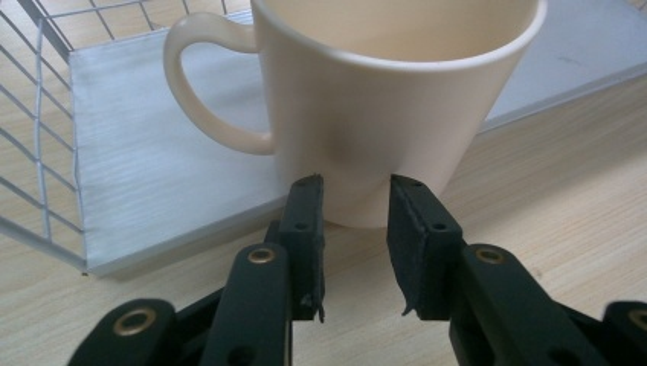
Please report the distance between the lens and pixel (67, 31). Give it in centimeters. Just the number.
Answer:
23.9
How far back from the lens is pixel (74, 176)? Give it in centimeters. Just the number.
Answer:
16.9
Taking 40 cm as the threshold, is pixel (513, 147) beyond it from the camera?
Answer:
No.
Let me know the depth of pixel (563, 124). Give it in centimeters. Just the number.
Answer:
21.2
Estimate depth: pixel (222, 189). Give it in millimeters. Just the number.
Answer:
168
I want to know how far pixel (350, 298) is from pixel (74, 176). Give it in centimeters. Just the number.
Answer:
15.3
